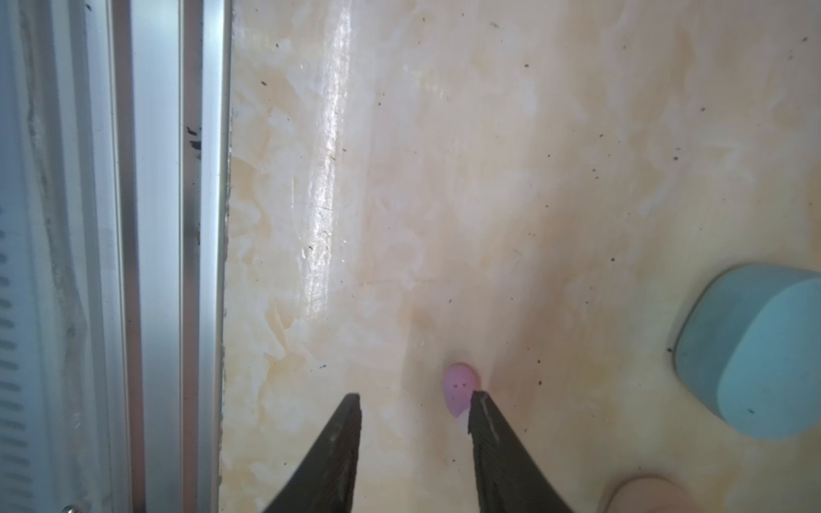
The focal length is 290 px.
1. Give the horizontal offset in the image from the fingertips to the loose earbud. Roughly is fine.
Right 2 centimeters
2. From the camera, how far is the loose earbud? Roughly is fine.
Roughly 13 centimeters
